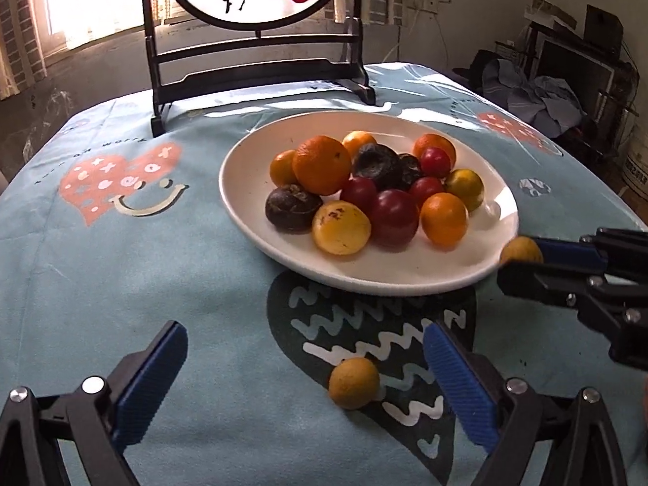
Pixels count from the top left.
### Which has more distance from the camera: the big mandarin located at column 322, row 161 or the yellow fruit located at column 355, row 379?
The big mandarin

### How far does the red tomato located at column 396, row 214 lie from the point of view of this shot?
19.7 cm

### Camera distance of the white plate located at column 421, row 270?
19.9 cm

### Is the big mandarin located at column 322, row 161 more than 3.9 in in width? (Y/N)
N

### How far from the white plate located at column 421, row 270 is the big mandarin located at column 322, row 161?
10.2 cm

